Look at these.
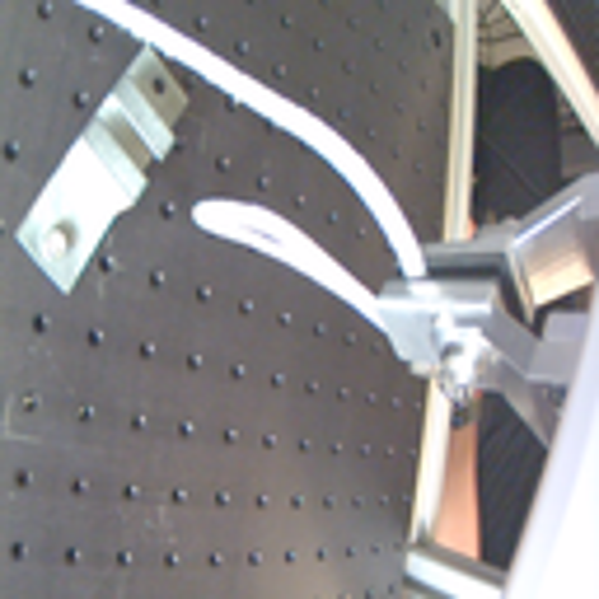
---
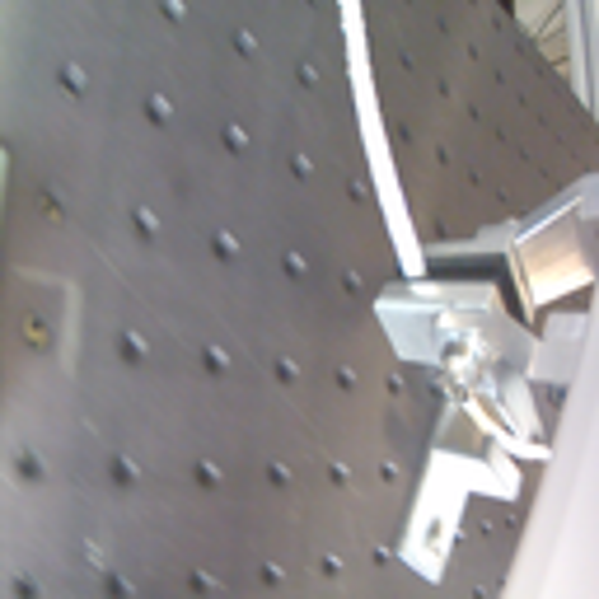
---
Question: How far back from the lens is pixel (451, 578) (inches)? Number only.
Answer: 7.9

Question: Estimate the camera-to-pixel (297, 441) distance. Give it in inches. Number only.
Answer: 6.1

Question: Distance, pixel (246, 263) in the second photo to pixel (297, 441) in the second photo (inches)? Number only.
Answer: 1.8

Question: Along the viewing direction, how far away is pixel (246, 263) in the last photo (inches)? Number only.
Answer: 5.7

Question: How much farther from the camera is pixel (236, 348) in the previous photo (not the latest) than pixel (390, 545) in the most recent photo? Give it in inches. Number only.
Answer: 2.8

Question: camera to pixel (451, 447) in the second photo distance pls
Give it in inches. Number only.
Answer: 7.4

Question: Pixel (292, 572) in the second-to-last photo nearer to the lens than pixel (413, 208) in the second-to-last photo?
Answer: Yep

